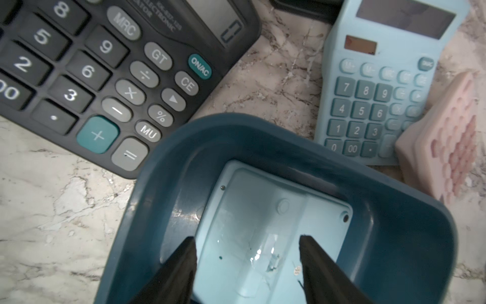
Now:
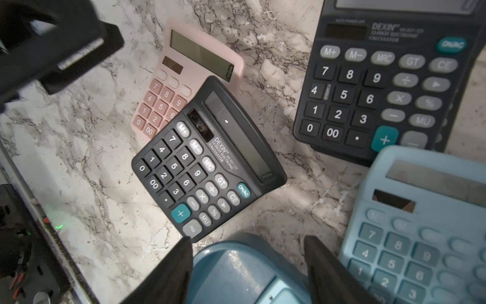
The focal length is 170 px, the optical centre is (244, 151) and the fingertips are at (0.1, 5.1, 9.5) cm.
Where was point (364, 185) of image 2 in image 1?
[335, 34]
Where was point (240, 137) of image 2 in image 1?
out of view
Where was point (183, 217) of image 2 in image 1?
[106, 140]
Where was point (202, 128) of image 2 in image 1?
out of view
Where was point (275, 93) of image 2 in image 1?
out of view
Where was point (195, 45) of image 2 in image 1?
out of view
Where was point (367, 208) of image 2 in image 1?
[341, 59]
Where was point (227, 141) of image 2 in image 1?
out of view
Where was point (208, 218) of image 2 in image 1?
[153, 129]
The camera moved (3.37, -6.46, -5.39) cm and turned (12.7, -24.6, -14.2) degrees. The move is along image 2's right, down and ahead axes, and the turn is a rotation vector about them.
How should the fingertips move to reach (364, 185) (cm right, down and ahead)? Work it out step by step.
In image 1: (335, 34)
Lens distortion: small
Corrected for the turn = (335, 34) rotated by (-12.7, 24.6, 14.2) degrees = (477, 87)
Disparity in x = 477 - 364 = 113 px
Pixels from centre = 477 - 244 = 233 px
Depth = (focal length × move right - pixels from centre × move ahead) / disparity = (170 × 3.37 - 233 × (-5.39)) / 113 = (572.9 - (-1255.87)) / 113 = 1828.77 / 113 = 16.2 cm
Right of the camera ≈ 11.5 cm
Down from the camera ≈ 3.1 cm
From the fingertips = (right, down, depth) - fingertips = (11.5, 3.1, 16.2) - (0.1, 5.1, 9.5) = (11.4, -2.0, 6.7) cm
Between the fingers? no
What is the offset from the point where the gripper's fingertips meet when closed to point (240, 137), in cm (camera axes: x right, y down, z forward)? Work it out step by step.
In image 1: out of view, so can't triangulate
Estimated depth ≈ 16.4 cm
Right of the camera ≈ -0.4 cm
Down from the camera ≈ -1.2 cm
From the fingertips = (right, down, depth) - fingertips = (-0.4, -1.2, 16.4) - (0.1, 5.1, 9.5) = (-0.5, -6.3, 6.9) cm
Between the fingers? no
